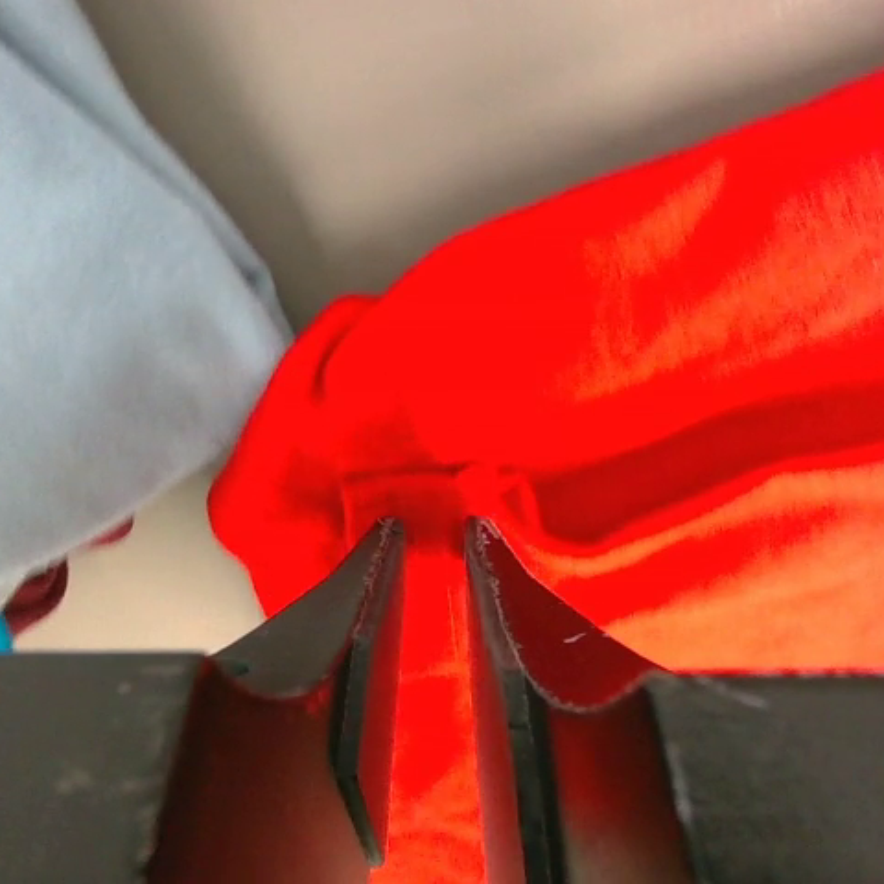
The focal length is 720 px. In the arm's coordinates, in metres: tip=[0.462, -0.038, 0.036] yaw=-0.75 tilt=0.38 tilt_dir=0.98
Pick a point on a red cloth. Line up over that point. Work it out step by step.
Red cloth: pixel (709, 376)
Spot straight below the gripper: (432, 529)
Offset right in the picture ≈ 0.051 m
Offset up in the picture ≈ 0.035 m
Picture right, in the arm's axes = (cos(yaw), sin(yaw)) = (cos(-0.75), sin(-0.75)) = (0.732, -0.682)
Picture up, in the arm's axes = (-sin(yaw), cos(yaw)) = (0.682, 0.732)
Move = offset right × picture right + offset up × picture up = 0.051 × (0.732, -0.682) + 0.035 × (0.682, 0.732) = (0.061, -0.009) m
Target = tip + move = (0.462, -0.038) + (0.061, -0.009) = (0.523, -0.047) m
Distance to move = √(0.061² + (-0.009)²) = 0.062 m
Lined up before the move (within 0.02 m)? 0.062 ≥ 0.02, so no
